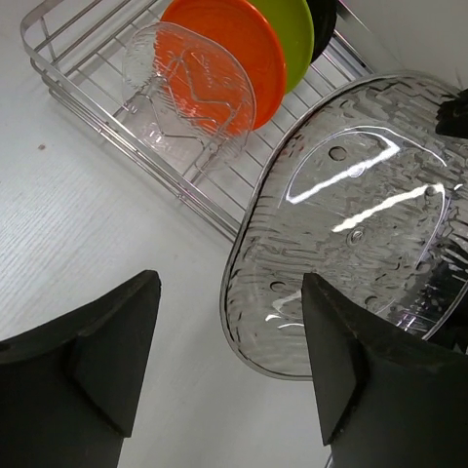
Query: With col = int(2 * x / width), which index would the rack seen at x=77, y=53 get, column 1 or column 0?
1) column 0 2) column 1
Result: 1
Query: If you guide a person facing the camera toward the rack seen at x=77, y=53 by clock directions, with 12 straight ahead, is it closer to 9 o'clock or 3 o'clock?
1) 3 o'clock 2) 9 o'clock
Result: 1
Query: To set a sponge in the opposite half of the image from the part of the black plate seen at x=326, y=21, should the robot put it in the left or right half?
1) right 2) left
Result: 2
